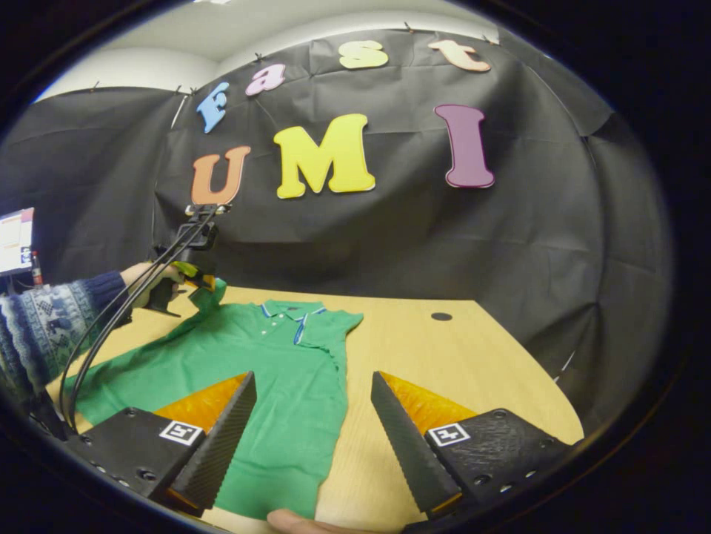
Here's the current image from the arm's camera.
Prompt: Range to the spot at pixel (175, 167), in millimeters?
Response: 815mm

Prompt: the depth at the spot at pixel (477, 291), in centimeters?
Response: 68.6cm

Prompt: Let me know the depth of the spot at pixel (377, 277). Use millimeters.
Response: 751mm

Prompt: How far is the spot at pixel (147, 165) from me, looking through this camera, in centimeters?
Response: 75.9cm

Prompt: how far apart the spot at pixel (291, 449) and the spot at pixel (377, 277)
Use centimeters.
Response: 61.8cm

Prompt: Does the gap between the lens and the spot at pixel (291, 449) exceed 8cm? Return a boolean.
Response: true

